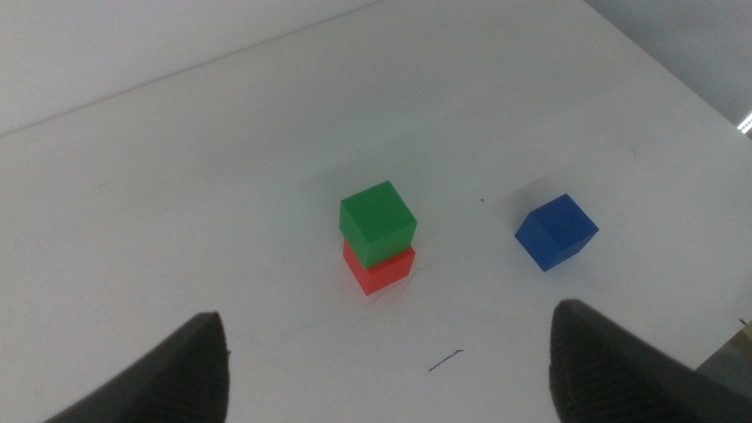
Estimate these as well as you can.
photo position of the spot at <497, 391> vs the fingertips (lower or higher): lower
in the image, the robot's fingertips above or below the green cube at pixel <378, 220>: below
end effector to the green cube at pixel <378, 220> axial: 313 mm
